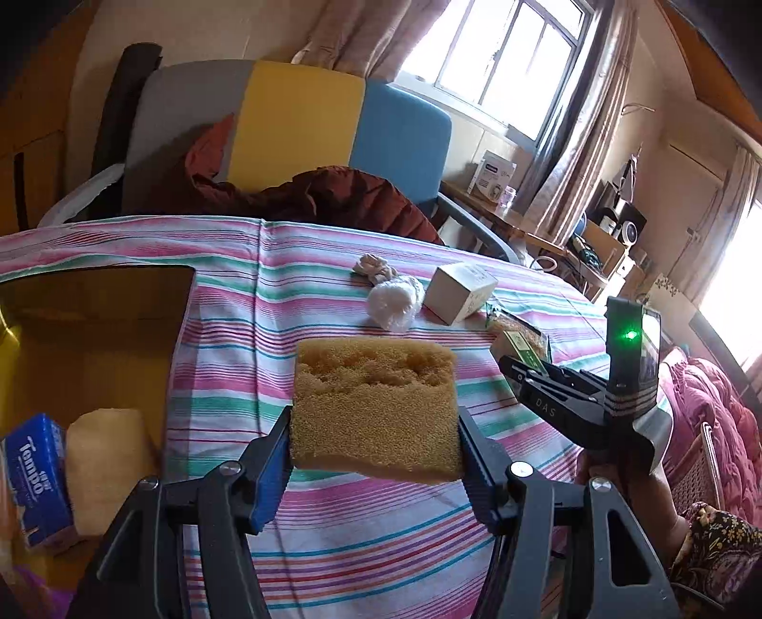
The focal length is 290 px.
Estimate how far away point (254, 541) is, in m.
0.114
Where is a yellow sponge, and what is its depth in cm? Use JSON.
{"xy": [374, 405], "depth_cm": 10.5}
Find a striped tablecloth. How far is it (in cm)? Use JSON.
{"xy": [334, 538], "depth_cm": 13.1}
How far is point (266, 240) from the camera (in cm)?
36.0
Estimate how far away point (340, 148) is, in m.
0.797
